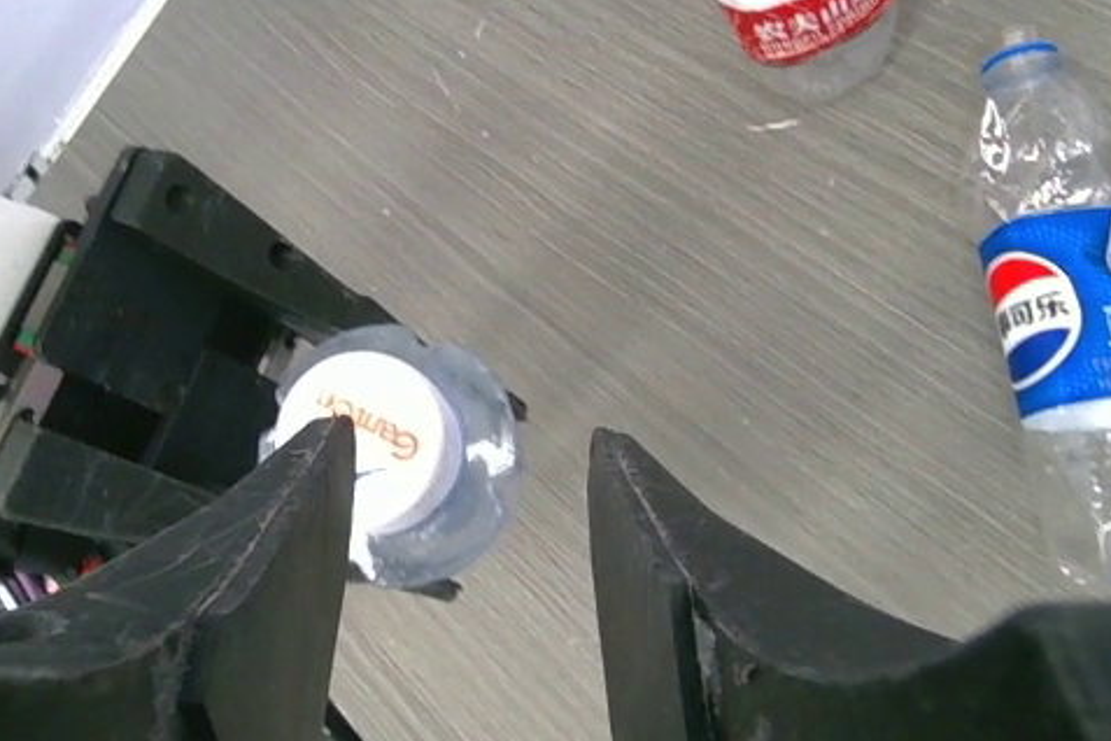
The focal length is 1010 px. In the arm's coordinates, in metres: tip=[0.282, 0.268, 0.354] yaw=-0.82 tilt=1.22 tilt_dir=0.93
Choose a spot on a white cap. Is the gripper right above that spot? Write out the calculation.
White cap: at (366, 387)
Going straight down, the gripper lands at: (812, 577)
Offset right in the image ≈ -0.029 m
Offset up in the image ≈ 0.016 m
Image right, in the arm's axes = (cos(yaw), sin(yaw)) = (cos(-0.82), sin(-0.82)) = (0.682, -0.731)
Image up, in the arm's axes = (-sin(yaw), cos(yaw)) = (0.731, 0.682)
Move = offset right · image right + offset up · image up = -0.029 · (0.682, -0.731) + 0.016 · (0.731, 0.682) = (-0.008, 0.032) m
Goal = tip + move = (0.282, 0.268) + (-0.008, 0.032) = (0.274, 0.300) m
Length of the move = √((-0.008)² + 0.032²) = 0.033 m
Lined up (within 0.02 m)? 0.033 ≥ 0.02, so no
